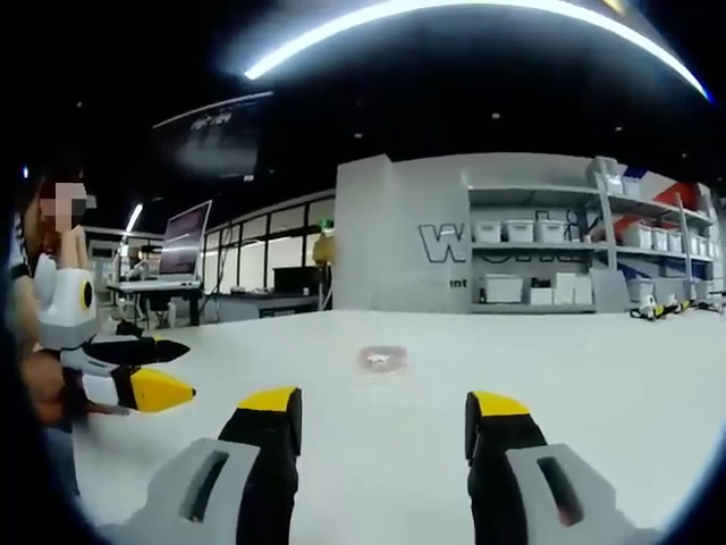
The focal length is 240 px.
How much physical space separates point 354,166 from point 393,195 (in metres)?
0.740

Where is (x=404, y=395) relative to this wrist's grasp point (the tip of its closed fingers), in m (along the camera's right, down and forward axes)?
(0.021, 0.079, 0.136)

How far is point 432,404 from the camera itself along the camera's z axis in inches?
9.25

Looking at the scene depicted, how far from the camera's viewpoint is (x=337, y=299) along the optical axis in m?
3.034

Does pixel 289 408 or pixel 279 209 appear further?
pixel 279 209

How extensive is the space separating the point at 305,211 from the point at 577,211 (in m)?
4.295

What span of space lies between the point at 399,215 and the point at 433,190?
1.772ft

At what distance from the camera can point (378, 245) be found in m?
2.902

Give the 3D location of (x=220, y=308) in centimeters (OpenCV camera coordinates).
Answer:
(-172.8, 27.7, 222.6)

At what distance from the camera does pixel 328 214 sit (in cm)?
392.8

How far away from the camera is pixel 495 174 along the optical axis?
2.526 meters

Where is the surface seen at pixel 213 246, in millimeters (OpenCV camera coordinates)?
(-3850, -851, 4646)

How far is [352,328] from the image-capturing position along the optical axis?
28.36 inches

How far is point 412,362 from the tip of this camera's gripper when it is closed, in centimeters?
28.0

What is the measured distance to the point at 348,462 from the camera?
0.139 metres

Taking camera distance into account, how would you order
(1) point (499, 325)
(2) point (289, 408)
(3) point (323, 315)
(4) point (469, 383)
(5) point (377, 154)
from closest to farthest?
(2) point (289, 408), (4) point (469, 383), (1) point (499, 325), (3) point (323, 315), (5) point (377, 154)

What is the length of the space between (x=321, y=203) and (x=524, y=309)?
352.2cm

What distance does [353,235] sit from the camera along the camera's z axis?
9.802 ft

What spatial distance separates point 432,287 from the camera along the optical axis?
1.390m

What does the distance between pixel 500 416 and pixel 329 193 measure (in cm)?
418.6

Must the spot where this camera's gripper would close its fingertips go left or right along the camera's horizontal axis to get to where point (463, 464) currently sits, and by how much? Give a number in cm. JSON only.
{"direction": "right", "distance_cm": 5.1}

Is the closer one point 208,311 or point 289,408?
point 289,408

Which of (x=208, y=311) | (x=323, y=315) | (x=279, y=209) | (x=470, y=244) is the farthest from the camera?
(x=279, y=209)

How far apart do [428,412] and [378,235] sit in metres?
2.779

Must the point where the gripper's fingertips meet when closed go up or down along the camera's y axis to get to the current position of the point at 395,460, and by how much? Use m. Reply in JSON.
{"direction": "down", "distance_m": 0.076}

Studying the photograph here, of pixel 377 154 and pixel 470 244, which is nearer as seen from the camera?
pixel 470 244

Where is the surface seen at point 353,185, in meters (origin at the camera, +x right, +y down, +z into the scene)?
(-0.321, -1.298, 3.004)
